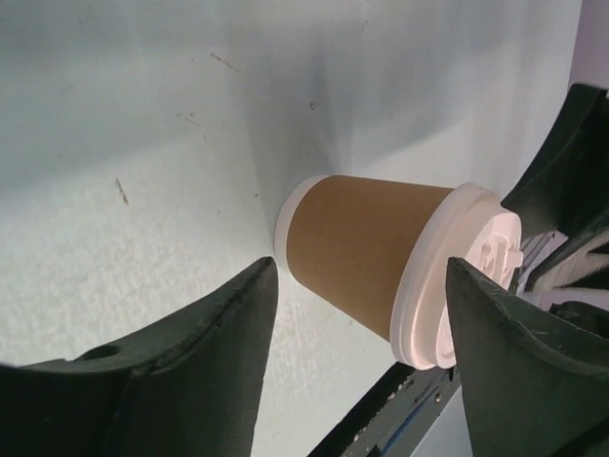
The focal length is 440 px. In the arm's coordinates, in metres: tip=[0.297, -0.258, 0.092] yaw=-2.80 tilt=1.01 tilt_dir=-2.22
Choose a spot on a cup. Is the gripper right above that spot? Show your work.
Cup: pixel (370, 234)
Where the gripper would land: (208, 208)
Offset right in the picture: about 0.040 m
Offset up in the picture: about -0.011 m
Picture right, in the arm's axes = (cos(yaw), sin(yaw)) = (cos(-2.80), sin(-2.80)) = (-0.942, -0.335)
Picture up, in the arm's axes = (-sin(yaw), cos(yaw)) = (0.335, -0.942)
Move = offset right * picture right + offset up * picture up = 0.040 * (-0.942, -0.335) + (-0.011) * (0.335, -0.942) = (-0.041, -0.003) m
Target = tip + move = (0.297, -0.258) + (-0.041, -0.003) = (0.256, -0.261) m
Distance to move = sqrt((-0.041)^2 + (-0.003)^2) = 0.041 m
Lined up (within 0.02 m)? 0.041 >= 0.02, so no
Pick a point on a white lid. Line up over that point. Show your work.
White lid: pixel (470, 232)
Where the gripper would land: (208, 208)
Offset right in the picture: about 0.054 m
Offset up in the picture: about -0.004 m
Picture right, in the arm's axes = (cos(yaw), sin(yaw)) = (cos(-2.80), sin(-2.80)) = (-0.942, -0.335)
Picture up, in the arm's axes = (-sin(yaw), cos(yaw)) = (0.335, -0.942)
Move = offset right * picture right + offset up * picture up = 0.054 * (-0.942, -0.335) + (-0.004) * (0.335, -0.942) = (-0.052, -0.014) m
Target = tip + move = (0.297, -0.258) + (-0.052, -0.014) = (0.245, -0.272) m
Distance to move = sqrt((-0.052)^2 + (-0.014)^2) = 0.054 m
Lined up before the move (within 0.02 m)? 0.054 >= 0.02, so no
